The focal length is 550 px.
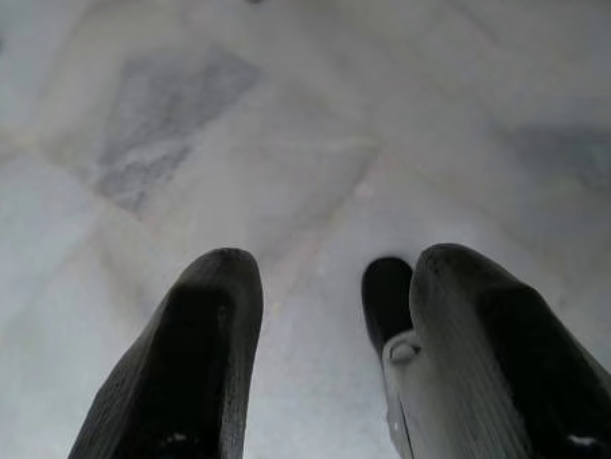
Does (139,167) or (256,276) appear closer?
(256,276)

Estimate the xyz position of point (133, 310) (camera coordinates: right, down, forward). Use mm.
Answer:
(-219, 103, 696)

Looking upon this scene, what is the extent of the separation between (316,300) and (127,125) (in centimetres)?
33.9

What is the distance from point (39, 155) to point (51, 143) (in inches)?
0.92

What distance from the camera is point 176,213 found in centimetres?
69.9

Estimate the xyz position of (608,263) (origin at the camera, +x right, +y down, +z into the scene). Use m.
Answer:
(0.352, 0.039, 0.639)

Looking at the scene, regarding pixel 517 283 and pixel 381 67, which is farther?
pixel 381 67

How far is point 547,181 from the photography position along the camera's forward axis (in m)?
0.654

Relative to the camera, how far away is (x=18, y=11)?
796 mm

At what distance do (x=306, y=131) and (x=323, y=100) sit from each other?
4.5cm

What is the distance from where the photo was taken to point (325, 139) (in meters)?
0.684

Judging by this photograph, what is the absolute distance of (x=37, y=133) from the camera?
742 millimetres

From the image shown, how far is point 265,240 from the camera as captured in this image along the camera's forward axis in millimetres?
684

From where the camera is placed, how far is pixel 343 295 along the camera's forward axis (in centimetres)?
66.8

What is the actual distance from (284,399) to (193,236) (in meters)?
0.231

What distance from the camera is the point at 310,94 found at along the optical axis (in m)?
0.691

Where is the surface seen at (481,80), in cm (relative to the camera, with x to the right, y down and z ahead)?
(21.6, -18.4, 67.8)

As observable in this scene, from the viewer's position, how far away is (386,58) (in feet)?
2.249

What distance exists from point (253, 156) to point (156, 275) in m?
0.195

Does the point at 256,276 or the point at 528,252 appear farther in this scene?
the point at 528,252

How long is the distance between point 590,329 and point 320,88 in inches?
16.89
